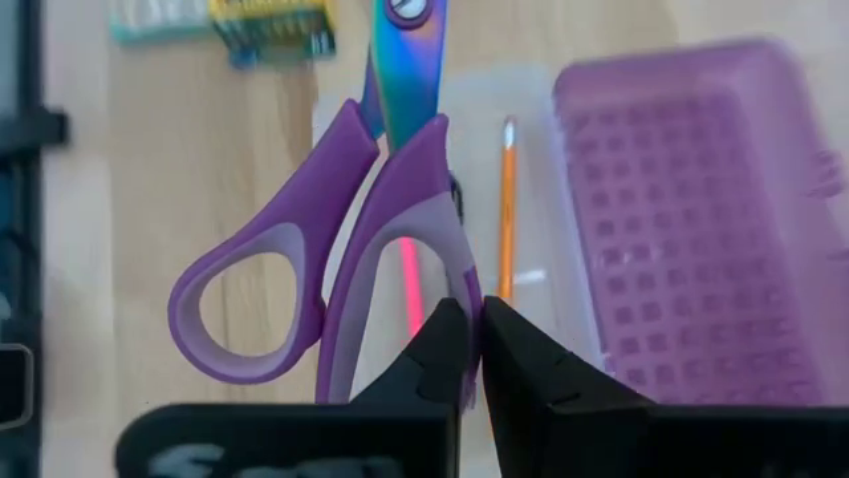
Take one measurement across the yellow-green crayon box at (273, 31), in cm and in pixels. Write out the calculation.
Physical size ≈ 7.0 cm
Opposite edges: (219, 31), (333, 31)
Size in the image = 333 - 219 = 114 px
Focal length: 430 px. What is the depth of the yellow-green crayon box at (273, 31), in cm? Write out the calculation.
Depth = focal length × physical size / size in the image = 430 × 7.0 / 114 = 26.4 cm
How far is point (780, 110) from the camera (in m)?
0.24
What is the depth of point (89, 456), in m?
0.24
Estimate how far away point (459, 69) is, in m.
0.28
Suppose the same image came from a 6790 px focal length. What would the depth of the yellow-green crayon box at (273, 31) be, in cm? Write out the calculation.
Depth = focal length × physical size / size in the image = 6790 × 7.0 / 114 = 416.9 cm
